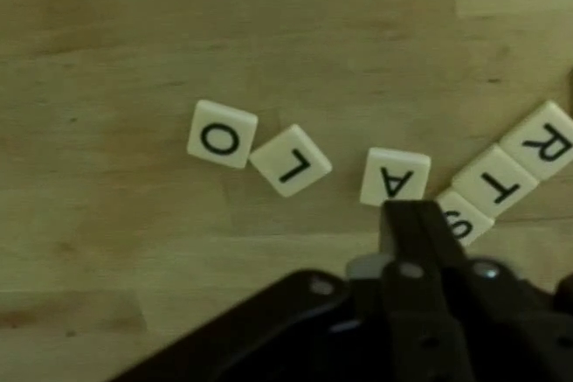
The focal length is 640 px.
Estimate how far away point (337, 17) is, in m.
0.172
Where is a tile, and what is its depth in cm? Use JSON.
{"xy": [395, 174], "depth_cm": 19.3}
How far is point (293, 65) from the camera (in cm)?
18.1
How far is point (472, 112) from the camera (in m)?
0.183
